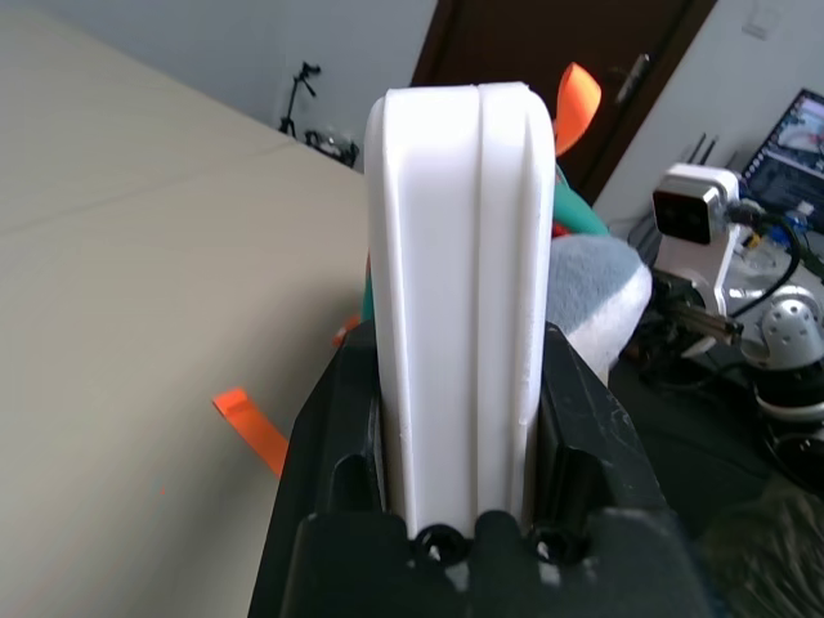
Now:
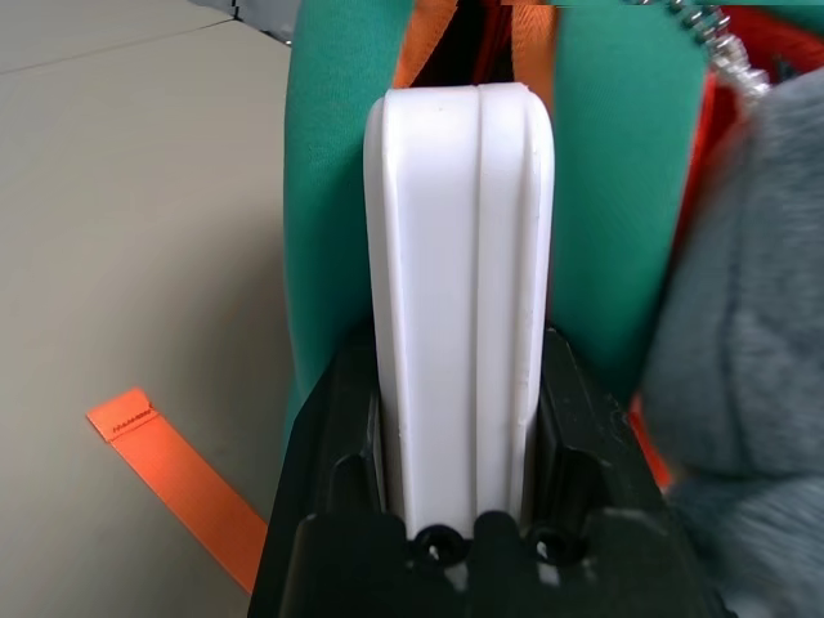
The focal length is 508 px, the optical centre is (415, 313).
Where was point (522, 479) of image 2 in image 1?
moved
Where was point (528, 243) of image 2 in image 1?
moved
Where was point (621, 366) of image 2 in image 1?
hidden
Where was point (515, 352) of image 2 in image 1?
moved
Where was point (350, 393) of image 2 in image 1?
on the gripper
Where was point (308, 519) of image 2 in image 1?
on the gripper
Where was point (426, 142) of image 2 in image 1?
moved
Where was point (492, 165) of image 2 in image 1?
moved
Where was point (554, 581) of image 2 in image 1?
on the gripper
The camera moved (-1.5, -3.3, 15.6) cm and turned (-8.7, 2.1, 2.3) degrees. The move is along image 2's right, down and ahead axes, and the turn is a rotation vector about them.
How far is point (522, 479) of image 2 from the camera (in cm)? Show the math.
Match in image 1: it moved, so can't triangulate
Depth ≈ 9.0 cm
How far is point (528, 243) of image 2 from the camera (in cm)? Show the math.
Match in image 1: it moved, so can't triangulate
Depth ≈ 7.7 cm
